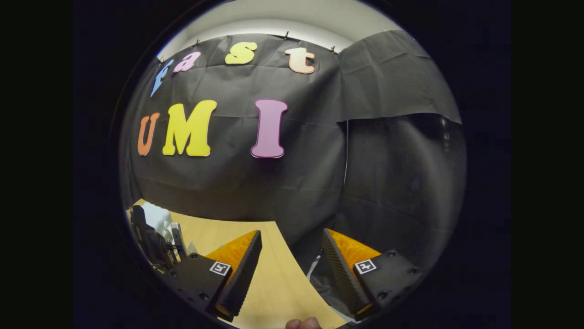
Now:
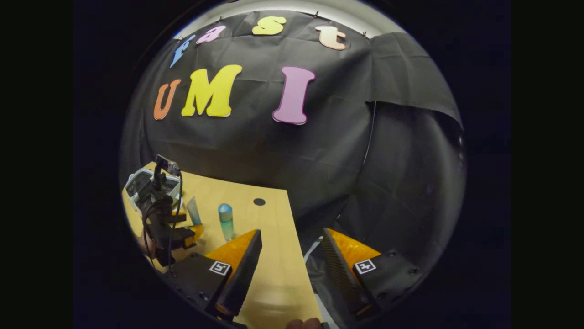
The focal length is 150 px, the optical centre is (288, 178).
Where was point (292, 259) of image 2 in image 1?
[301, 284]
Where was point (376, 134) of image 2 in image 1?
[351, 153]
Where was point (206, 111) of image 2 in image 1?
[186, 150]
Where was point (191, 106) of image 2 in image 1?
[171, 145]
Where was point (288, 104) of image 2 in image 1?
[265, 139]
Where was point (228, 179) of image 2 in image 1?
[217, 217]
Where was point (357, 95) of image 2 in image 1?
[329, 117]
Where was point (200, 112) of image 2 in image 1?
[180, 152]
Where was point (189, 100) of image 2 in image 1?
[168, 138]
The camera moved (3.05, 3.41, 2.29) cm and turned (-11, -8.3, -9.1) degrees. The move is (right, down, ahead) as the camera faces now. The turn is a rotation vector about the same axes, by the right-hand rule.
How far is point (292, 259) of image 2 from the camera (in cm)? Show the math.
Match in image 1: (301, 284)
Lens distortion: too large to triangulate
Depth: about 40.0 cm
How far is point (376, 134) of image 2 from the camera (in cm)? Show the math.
Match in image 1: (351, 153)
Lens distortion: too large to triangulate
Depth: about 72.2 cm
